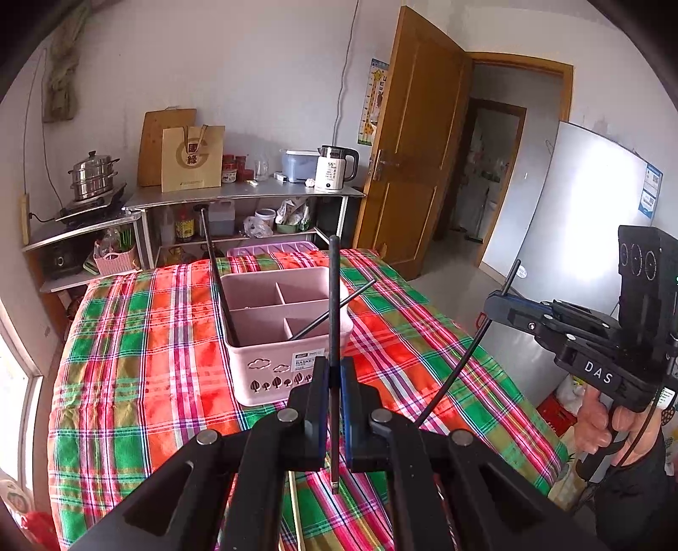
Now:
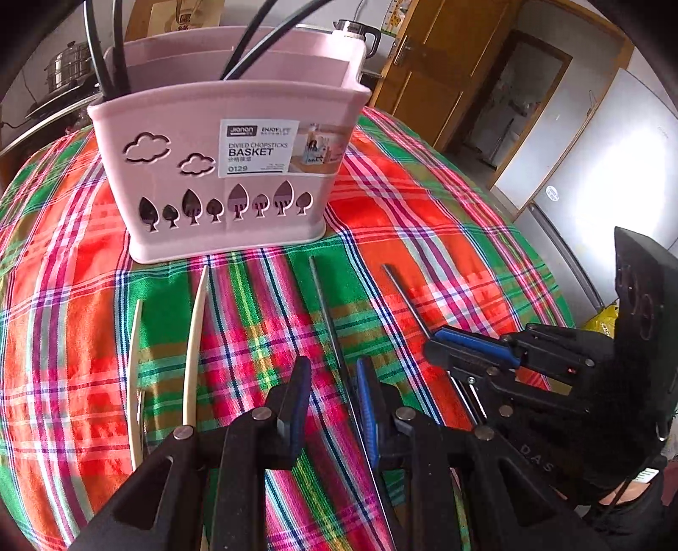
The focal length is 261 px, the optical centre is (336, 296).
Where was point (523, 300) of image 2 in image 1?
[466, 393]
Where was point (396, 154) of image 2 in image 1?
[378, 305]
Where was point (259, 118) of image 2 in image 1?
[308, 350]
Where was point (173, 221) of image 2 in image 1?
[266, 388]
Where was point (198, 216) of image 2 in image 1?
[279, 385]
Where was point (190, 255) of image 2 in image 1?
[274, 401]
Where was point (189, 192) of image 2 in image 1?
[276, 377]
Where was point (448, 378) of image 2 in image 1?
hidden
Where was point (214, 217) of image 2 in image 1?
[287, 385]
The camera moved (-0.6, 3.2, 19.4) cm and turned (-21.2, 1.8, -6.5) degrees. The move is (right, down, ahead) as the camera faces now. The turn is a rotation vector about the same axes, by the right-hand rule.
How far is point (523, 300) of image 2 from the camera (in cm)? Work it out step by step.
In image 1: (466, 393)
Lens distortion: too large to triangulate
Estimated depth ≈ 22.4 cm
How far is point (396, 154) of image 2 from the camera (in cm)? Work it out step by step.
In image 1: (378, 305)
Lens distortion: too large to triangulate
Estimated depth ≈ 32.0 cm
